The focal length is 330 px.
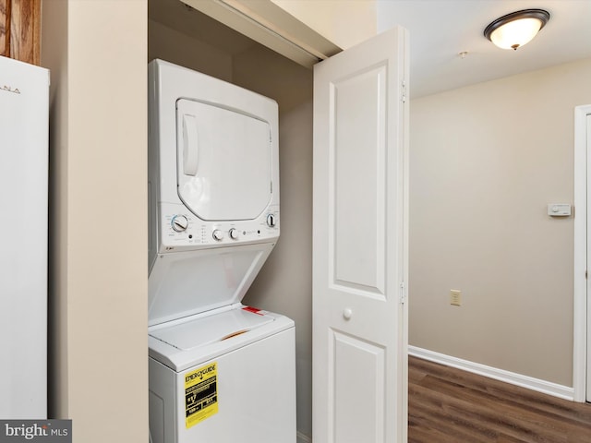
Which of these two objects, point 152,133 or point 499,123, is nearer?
point 152,133

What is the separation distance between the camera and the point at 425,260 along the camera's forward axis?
3.02 metres

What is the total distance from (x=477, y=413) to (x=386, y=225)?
5.85ft

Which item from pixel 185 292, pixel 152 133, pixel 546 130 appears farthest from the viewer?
pixel 546 130

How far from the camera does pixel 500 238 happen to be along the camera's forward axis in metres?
2.62

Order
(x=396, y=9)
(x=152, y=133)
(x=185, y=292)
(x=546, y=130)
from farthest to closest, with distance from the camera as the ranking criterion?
(x=546, y=130)
(x=396, y=9)
(x=185, y=292)
(x=152, y=133)

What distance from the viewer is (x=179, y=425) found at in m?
1.10

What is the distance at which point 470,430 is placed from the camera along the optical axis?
2.05 meters

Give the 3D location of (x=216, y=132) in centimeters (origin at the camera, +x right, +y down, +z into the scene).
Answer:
(-32, -36, 135)

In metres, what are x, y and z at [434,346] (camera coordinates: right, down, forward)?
(1.26, 1.13, 2.99)

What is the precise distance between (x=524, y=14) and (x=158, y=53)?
75.7 inches

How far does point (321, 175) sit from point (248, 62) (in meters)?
1.00

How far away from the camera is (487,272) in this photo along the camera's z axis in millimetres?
2691

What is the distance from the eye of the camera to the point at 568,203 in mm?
2344

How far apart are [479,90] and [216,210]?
2483 millimetres

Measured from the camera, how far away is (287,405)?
5.02ft

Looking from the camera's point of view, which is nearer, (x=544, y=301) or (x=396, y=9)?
(x=396, y=9)

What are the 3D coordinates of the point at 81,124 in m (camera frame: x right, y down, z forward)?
(-0.50, -0.23, 0.77)

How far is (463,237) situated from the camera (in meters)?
2.80

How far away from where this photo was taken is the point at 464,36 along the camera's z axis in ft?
6.42

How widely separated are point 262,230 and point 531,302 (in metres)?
2.25

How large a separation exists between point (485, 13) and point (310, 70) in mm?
957
